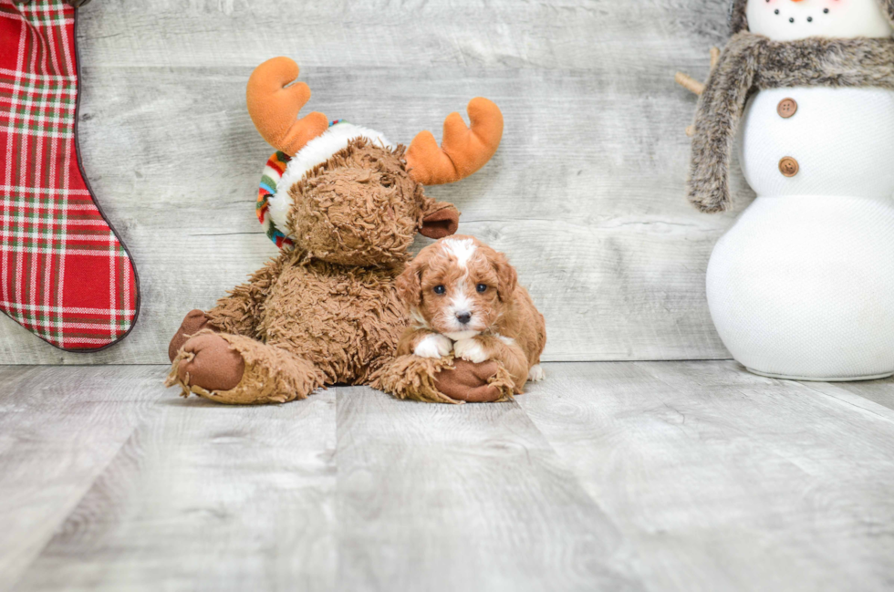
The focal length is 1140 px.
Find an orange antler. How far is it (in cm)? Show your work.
Location: (282, 106)
Opposite edges: (263, 63), (300, 149)
Span in the image = √((300 - 263)² + (149 - 63)²) = 94 px
True span ≈ 9.9 cm
Distance from the camera = focal length · true span / span in the image = 1140 · 9.9 / 94 = 120.1 cm
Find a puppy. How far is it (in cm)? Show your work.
Location: (471, 308)
Opposite edges: (410, 263), (542, 370)
Span in the image = √((542 - 410)² + (370 - 263)²) = 170 px
True span ≈ 16.5 cm
Distance from the camera = focal length · true span / span in the image = 1140 · 16.5 / 170 = 110.6 cm
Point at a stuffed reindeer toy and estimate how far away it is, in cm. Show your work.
Location: (335, 260)
Opposite edges: (277, 399), (474, 98)
Span in the image = √((474 - 277)² + (399 - 98)²) = 360 px
True span ≈ 37.7 cm
Distance from the camera = focal length · true span / span in the image = 1140 · 37.7 / 360 = 119.4 cm
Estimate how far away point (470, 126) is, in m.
1.274
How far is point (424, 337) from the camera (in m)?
1.131
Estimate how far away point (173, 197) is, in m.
1.302
